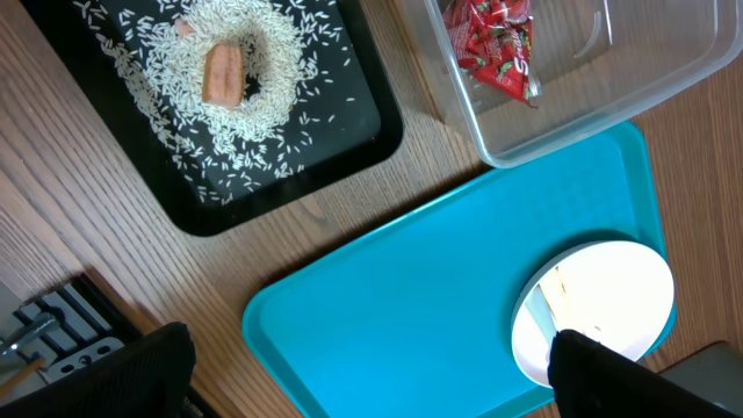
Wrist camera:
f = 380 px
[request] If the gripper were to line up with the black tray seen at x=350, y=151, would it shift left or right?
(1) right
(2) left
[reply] (2) left
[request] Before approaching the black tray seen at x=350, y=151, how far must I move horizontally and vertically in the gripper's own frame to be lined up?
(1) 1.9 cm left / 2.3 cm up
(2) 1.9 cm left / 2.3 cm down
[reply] (2) 1.9 cm left / 2.3 cm down
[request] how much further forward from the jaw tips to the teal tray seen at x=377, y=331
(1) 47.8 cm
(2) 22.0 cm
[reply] (2) 22.0 cm
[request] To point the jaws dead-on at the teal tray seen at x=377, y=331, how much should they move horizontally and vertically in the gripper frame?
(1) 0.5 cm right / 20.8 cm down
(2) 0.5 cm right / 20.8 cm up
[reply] (1) 0.5 cm right / 20.8 cm down
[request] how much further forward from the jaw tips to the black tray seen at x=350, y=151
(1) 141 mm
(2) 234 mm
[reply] (2) 234 mm
